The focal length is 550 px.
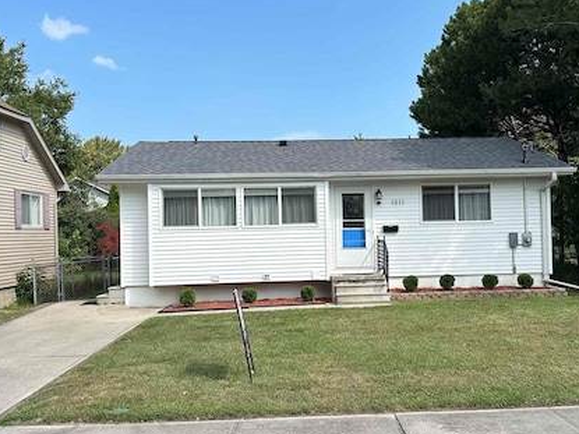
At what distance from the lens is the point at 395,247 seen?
13240 millimetres

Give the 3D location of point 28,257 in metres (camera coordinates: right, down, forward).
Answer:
(-7.49, 1.17, 16.20)

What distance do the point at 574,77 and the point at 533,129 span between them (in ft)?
9.91

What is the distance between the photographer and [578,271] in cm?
1638

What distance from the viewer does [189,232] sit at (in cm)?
1287

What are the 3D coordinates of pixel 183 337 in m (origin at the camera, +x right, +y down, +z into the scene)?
(-1.65, 1.89, 8.69)

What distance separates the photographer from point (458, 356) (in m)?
6.67

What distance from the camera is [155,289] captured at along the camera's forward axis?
524 inches

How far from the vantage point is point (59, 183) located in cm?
1892

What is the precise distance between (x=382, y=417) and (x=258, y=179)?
8.78 meters

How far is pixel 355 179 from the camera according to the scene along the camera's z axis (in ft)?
42.7

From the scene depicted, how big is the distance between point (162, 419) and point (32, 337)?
5.73 metres

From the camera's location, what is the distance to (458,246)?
13.2 m

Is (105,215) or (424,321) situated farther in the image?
(105,215)

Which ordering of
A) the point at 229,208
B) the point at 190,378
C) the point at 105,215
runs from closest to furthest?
1. the point at 190,378
2. the point at 229,208
3. the point at 105,215

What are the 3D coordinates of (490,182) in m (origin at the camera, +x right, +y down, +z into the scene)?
(4.98, -0.86, 13.29)

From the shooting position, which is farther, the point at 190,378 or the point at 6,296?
the point at 6,296

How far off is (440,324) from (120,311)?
712 cm

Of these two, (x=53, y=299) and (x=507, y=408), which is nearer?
(x=507, y=408)

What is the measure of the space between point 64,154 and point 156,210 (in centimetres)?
1985

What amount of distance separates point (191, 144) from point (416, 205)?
660 centimetres

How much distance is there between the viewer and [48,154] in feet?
57.3

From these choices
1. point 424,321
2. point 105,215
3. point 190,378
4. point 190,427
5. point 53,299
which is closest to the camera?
point 190,427
